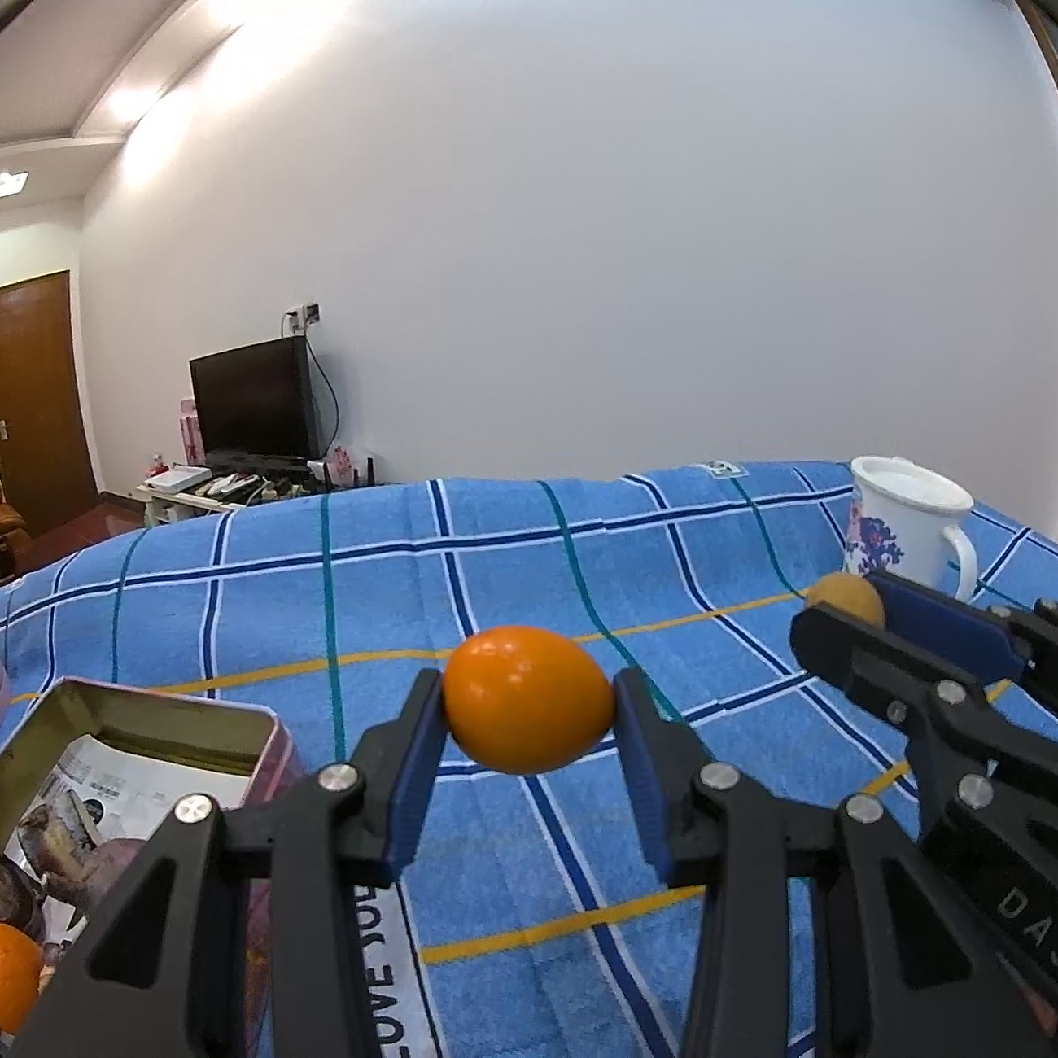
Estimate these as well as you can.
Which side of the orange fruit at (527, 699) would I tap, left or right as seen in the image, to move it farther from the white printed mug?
right

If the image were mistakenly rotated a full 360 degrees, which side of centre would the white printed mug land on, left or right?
right

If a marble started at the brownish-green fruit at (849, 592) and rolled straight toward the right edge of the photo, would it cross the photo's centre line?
no

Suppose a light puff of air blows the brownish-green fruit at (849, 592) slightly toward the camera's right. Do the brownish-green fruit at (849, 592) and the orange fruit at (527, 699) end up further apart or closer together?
further apart

